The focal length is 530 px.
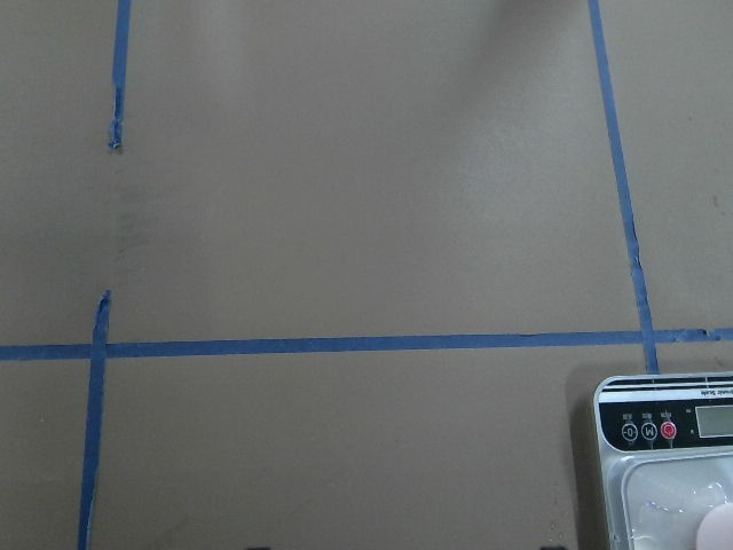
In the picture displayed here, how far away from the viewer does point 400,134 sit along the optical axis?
421 millimetres

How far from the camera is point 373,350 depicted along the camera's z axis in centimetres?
38.2

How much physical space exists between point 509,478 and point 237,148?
311mm

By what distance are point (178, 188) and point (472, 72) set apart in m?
0.254

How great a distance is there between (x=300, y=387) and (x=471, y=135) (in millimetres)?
238

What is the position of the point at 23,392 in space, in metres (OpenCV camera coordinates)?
(-0.225, 0.075, 0.348)

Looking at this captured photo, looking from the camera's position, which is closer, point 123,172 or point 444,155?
point 123,172

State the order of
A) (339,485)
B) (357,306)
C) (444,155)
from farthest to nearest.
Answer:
1. (444,155)
2. (357,306)
3. (339,485)

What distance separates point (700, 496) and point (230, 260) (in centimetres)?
35.6

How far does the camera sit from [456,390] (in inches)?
15.05

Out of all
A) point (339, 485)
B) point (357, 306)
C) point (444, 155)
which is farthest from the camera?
point (444, 155)

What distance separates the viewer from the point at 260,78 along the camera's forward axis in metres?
0.417

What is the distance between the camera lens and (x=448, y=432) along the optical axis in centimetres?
37.5

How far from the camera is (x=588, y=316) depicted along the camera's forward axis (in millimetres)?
406

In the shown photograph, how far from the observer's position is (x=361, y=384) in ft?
1.231

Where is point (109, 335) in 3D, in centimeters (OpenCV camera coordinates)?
(-17.5, 3.9, 36.3)

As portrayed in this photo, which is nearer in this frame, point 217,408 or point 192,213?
point 217,408

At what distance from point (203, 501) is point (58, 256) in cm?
19.5

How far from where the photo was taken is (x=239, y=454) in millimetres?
356

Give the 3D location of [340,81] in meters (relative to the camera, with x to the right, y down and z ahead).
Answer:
(-0.021, -0.156, 0.425)

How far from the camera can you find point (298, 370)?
1.221 ft

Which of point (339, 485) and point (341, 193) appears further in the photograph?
point (341, 193)

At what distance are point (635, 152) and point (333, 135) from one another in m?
0.251
